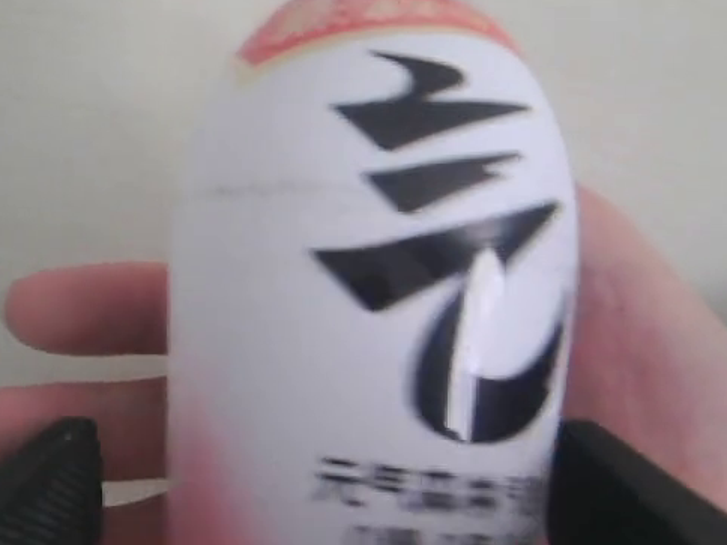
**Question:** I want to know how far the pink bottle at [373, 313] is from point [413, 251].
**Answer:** My estimate is 0.9 centimeters.

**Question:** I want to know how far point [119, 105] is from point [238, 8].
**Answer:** My estimate is 4.8 centimeters.

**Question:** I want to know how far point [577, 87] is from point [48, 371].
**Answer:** My estimate is 19.1 centimeters.

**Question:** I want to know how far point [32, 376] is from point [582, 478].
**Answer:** My estimate is 16.4 centimeters.

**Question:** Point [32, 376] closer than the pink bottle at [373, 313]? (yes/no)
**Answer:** No.

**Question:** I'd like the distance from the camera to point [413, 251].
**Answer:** Depth: 9.1 centimeters.

